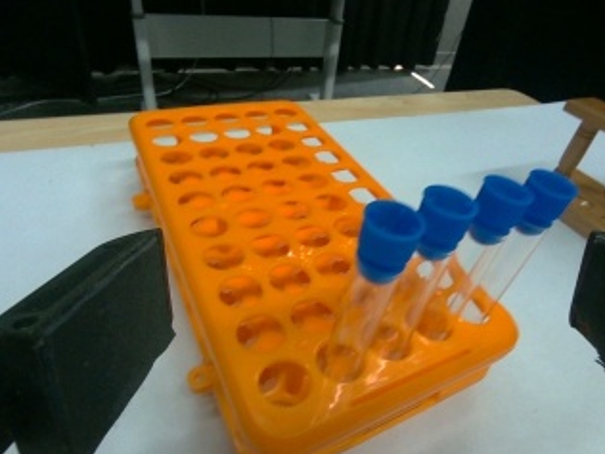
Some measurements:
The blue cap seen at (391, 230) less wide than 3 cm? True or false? true
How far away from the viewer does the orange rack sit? around 22.6 cm
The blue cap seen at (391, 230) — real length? around 2.2 cm
